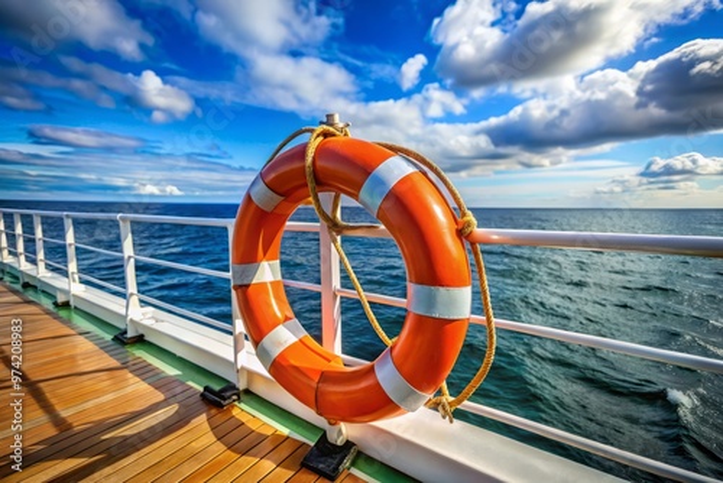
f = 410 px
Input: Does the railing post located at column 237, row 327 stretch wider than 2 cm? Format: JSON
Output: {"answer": true}
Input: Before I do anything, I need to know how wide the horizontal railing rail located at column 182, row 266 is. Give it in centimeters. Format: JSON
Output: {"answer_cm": 3}
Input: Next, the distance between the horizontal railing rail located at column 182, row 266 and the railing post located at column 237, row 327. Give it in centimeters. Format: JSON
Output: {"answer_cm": 47}
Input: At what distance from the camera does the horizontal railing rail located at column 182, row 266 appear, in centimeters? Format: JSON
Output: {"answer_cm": 211}
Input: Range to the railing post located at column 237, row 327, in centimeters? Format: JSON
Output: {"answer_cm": 192}
